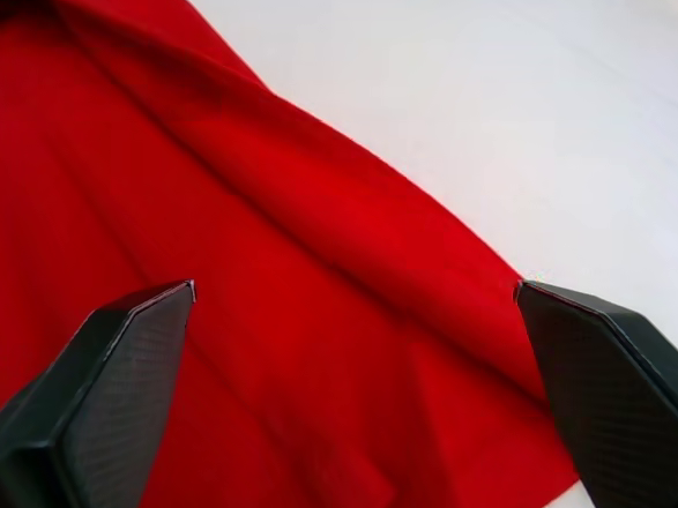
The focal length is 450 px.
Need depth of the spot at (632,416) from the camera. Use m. I'd say 0.065 m.
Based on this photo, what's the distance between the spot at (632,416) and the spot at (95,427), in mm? Looks like 75 mm.
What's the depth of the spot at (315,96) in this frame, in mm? The camera is 219 mm from the spot at (315,96).
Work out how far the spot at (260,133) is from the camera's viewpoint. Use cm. 18.7 cm.
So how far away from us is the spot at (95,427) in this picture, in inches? Depth: 2.4 in.
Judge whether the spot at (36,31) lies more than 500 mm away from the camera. no
